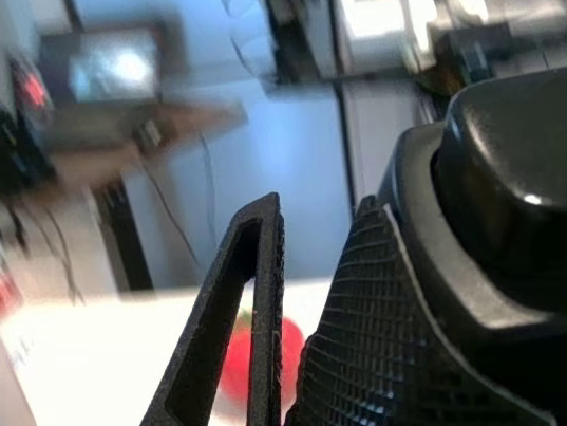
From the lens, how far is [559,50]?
1.459m

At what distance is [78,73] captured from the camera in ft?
5.138

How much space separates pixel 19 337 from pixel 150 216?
4.411ft

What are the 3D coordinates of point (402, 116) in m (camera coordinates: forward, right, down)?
(1.766, 0.303, -0.245)

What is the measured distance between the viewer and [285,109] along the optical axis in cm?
178.4

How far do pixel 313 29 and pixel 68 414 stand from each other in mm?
1220

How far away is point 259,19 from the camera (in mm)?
1647

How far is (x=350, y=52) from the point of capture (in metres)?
1.727

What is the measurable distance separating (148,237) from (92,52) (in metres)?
0.590

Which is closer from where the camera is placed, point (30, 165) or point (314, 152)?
point (30, 165)

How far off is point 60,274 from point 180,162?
0.471m

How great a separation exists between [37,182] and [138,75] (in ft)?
1.390

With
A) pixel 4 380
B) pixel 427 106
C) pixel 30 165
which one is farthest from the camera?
pixel 427 106

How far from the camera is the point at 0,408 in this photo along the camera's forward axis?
17.72 inches

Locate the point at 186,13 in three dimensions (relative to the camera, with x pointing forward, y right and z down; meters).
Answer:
(1.673, -0.234, -0.477)

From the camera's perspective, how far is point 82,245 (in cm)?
185.4

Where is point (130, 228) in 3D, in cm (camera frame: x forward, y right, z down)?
(160.1, -35.8, 3.7)

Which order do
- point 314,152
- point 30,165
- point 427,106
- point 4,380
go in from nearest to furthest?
1. point 4,380
2. point 30,165
3. point 427,106
4. point 314,152

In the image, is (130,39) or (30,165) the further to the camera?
(130,39)

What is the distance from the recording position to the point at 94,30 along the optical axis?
1616 mm

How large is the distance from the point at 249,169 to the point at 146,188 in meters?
0.294

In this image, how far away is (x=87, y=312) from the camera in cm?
68.9
